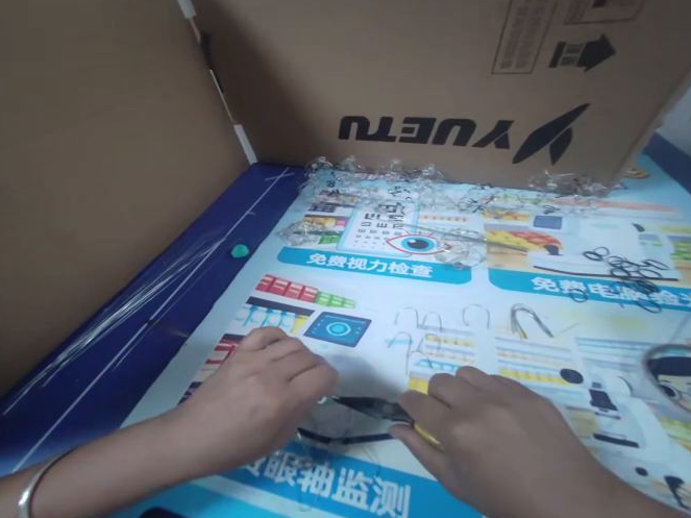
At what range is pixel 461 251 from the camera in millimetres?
439

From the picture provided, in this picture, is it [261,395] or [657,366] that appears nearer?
[261,395]

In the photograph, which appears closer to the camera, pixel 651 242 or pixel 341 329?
pixel 341 329

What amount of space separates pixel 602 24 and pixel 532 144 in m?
0.182

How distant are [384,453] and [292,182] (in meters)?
0.551

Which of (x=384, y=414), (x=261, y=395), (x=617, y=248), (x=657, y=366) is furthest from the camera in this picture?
(x=617, y=248)

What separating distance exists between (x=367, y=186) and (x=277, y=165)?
260mm

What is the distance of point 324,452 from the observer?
0.277 m

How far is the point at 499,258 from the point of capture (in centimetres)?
43.0

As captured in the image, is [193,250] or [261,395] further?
[193,250]

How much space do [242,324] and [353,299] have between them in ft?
0.425

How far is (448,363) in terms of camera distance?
13.04 inches

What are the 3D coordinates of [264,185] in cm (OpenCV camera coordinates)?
(-16.1, -19.6, 62.9)

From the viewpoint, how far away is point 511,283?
39.9 cm

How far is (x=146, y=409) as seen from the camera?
11.99 inches

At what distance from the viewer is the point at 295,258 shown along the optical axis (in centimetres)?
45.1

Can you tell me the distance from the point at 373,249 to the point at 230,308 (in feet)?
0.688

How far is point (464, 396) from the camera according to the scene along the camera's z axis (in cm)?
22.6

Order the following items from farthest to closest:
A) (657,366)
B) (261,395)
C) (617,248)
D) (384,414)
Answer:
(617,248) → (657,366) → (384,414) → (261,395)

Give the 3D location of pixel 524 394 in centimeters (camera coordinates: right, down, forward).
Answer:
(10.8, 10.8, 22.0)

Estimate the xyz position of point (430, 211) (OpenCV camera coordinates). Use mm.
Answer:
(131, -100, 516)

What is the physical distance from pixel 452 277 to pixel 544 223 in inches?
7.68

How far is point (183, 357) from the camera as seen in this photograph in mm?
344
